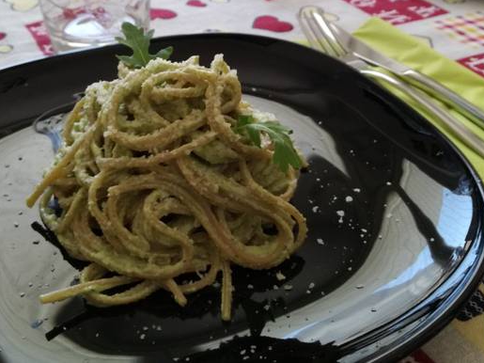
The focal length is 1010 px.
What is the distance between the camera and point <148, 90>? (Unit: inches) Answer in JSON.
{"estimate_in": 16.8}

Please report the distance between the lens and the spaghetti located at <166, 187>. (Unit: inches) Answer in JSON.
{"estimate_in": 16.6}

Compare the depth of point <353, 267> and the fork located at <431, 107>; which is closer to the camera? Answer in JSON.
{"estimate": "point <353, 267>"}

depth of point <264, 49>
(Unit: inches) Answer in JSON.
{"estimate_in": 20.6}

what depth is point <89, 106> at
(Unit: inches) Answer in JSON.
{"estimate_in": 17.5}

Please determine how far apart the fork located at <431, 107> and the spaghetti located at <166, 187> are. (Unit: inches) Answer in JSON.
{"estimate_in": 6.0}

